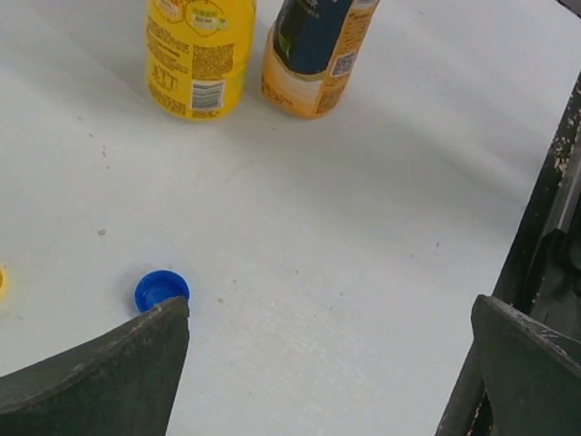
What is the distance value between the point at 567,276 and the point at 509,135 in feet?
0.46

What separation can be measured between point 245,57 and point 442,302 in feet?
0.72

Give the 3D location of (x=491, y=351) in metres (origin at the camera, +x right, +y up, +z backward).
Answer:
(0.055, -0.037, -0.126)

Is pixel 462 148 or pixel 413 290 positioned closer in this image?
pixel 413 290

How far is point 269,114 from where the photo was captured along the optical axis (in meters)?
0.38

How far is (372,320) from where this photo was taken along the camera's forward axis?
324mm

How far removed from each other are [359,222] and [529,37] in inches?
12.57

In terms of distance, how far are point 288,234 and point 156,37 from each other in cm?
14.7

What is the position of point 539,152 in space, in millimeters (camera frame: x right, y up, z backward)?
(232, 61, -435)

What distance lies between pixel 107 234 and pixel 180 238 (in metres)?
0.04

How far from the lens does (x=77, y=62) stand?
1.190 ft

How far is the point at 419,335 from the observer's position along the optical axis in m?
0.33

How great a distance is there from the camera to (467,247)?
369 millimetres

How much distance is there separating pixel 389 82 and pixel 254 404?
0.956 feet

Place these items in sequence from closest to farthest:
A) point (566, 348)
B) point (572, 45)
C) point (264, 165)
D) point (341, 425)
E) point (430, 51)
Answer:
1. point (566, 348)
2. point (341, 425)
3. point (264, 165)
4. point (430, 51)
5. point (572, 45)

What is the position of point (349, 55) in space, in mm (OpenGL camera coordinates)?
(41, 109, -331)

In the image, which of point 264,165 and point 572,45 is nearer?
point 264,165

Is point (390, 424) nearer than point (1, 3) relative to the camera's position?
Yes

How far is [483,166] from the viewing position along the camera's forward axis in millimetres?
410

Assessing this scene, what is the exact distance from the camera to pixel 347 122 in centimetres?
39.5

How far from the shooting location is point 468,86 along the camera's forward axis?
45.0 cm

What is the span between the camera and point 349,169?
0.38 meters

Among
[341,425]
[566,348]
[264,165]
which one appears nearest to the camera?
[566,348]
